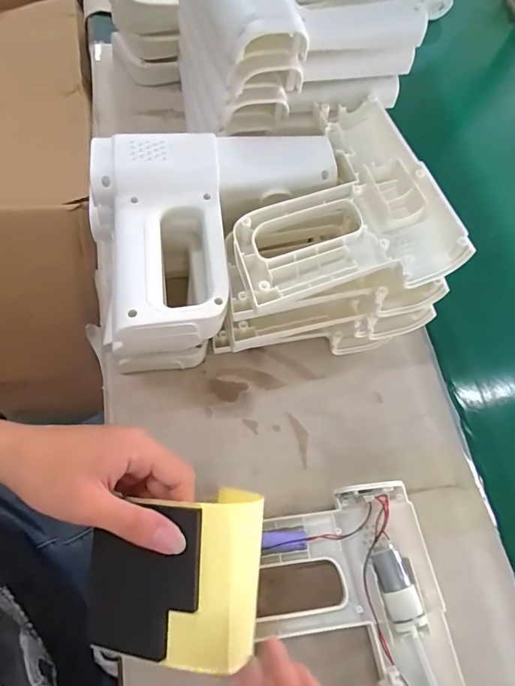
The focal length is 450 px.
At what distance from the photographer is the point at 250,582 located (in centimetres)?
30.0

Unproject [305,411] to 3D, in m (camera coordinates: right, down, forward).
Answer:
(0.048, 0.068, 0.447)

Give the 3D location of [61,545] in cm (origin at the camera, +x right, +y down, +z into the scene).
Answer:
(-21.7, 22.4, 49.8)

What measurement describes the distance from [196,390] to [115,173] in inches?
8.11

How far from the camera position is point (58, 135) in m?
0.643

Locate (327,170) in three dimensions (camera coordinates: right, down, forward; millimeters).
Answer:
(61, -151, 393)

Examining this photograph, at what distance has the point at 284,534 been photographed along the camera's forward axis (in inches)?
14.65

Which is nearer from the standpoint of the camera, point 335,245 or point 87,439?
point 87,439

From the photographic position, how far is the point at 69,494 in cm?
27.7

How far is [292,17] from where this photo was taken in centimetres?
36.8

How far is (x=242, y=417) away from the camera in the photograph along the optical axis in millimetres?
437

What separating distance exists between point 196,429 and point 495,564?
29.8 cm

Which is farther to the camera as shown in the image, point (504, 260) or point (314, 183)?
point (504, 260)

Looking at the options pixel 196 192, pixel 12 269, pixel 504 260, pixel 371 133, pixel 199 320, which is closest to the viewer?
pixel 199 320

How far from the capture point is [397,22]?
1.298 ft

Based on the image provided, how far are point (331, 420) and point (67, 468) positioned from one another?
25.4 cm

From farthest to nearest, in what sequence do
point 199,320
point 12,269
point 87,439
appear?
point 12,269
point 199,320
point 87,439

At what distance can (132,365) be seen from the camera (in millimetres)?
424

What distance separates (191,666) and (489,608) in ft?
0.868

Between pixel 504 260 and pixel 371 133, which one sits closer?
pixel 371 133

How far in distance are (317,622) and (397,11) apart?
1.709ft

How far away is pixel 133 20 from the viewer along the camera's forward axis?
531mm

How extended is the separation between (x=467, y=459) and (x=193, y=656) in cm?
30.4
